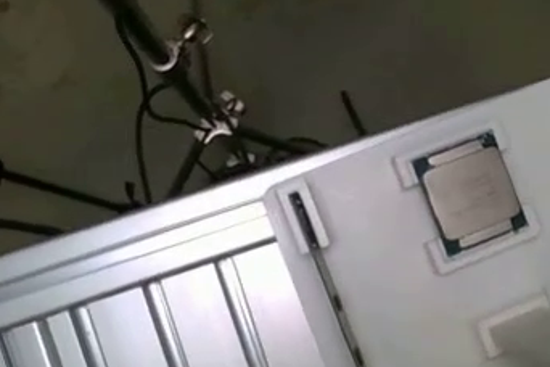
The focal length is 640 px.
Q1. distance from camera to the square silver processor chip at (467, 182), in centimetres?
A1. I'd say 32.0 centimetres.

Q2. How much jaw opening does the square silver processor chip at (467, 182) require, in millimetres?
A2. I'd estimate 44 millimetres.

